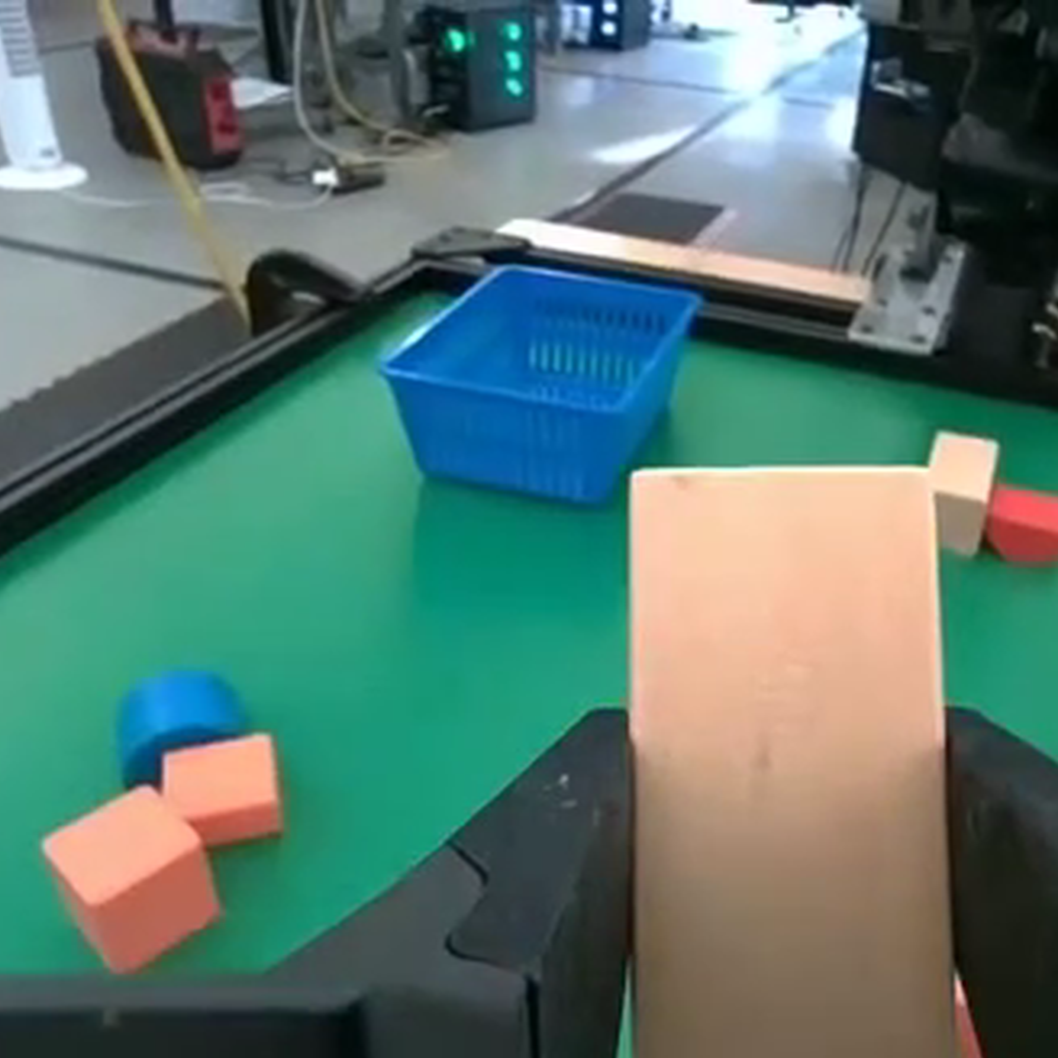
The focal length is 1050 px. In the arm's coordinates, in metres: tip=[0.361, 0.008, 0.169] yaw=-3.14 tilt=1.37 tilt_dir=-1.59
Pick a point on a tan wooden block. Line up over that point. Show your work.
Tan wooden block: at (788, 775)
Where the gripper would land: (776, 772)
Offset right in the image ~ 0.000 m
Offset up in the image ~ -0.010 m
Image right, in the arm's axes = (cos(yaw), sin(yaw)) = (cos(-3.14), sin(-3.14)) = (-1.000, -0.002)
Image up, in the arm's axes = (-sin(yaw), cos(yaw)) = (0.002, -1.000)
Move = offset right * image right + offset up * image up = 0.000 * (-1.000, -0.002) + (-0.010) * (0.002, -1.000) = (0.000, 0.010) m
New position = tip + move = (0.361, 0.008) + (0.000, 0.010) = (0.361, 0.018) m
Length of the move = sqrt(0.000**2 + 0.010**2) = 0.010 m
Lined up already (within 0.02 m)? 0.010 < 0.02, so yes
